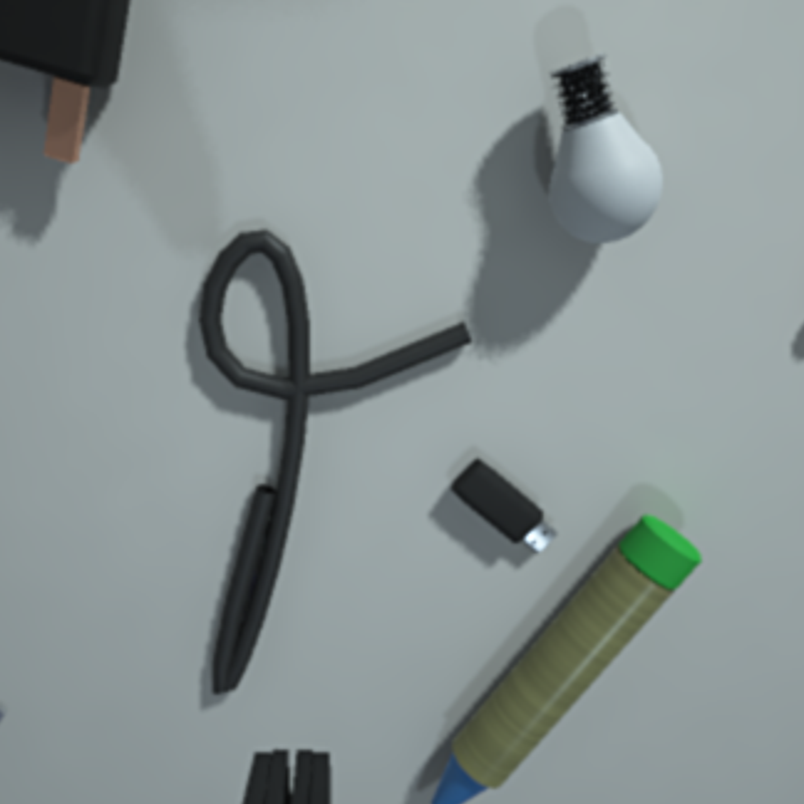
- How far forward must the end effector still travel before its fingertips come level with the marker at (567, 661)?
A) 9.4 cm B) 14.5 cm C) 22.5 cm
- A
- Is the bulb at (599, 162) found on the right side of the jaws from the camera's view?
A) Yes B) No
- A
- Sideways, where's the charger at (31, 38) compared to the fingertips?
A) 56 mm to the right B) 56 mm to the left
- B
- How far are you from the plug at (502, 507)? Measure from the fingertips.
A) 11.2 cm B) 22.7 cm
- A
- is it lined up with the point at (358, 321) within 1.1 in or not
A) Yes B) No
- B
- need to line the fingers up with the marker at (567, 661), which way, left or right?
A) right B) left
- A
